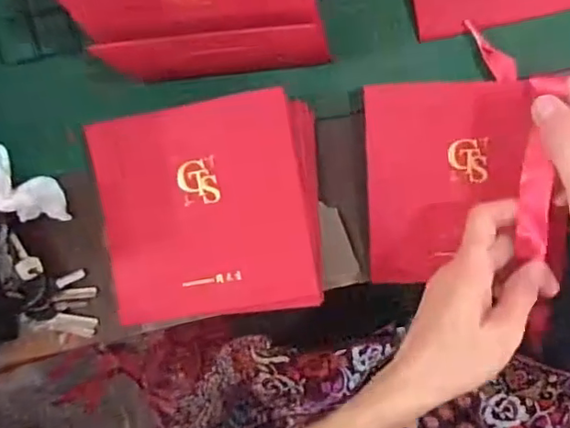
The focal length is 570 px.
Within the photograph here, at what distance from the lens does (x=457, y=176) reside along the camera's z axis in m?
0.391

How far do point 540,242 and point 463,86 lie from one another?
120 mm

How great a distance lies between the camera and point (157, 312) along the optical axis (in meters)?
0.414

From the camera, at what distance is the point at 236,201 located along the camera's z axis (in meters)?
0.403

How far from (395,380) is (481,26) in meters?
0.248

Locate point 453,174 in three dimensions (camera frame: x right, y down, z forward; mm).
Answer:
(119, -28, 392)

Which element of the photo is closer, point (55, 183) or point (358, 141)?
point (358, 141)

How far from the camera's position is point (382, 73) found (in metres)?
0.410

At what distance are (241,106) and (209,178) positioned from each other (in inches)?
2.07

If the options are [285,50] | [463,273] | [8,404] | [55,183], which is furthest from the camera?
[8,404]

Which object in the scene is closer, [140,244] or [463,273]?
[463,273]

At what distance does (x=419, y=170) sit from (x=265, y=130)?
4.25 inches

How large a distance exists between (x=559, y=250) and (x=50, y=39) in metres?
0.400

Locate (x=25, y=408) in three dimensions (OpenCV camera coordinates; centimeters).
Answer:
(-42.2, 32.8, 101.7)

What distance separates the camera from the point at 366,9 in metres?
0.413

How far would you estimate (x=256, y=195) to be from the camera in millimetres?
398

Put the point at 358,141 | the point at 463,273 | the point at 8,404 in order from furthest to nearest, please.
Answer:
the point at 8,404 > the point at 358,141 > the point at 463,273

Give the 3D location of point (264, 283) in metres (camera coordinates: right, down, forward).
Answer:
(-0.012, 0.048, 0.396)

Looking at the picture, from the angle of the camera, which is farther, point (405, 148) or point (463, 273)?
point (405, 148)

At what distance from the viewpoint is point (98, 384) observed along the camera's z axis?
103.2cm

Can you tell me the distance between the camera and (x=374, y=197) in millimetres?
408

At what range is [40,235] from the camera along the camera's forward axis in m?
0.488

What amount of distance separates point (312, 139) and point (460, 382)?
7.79 inches
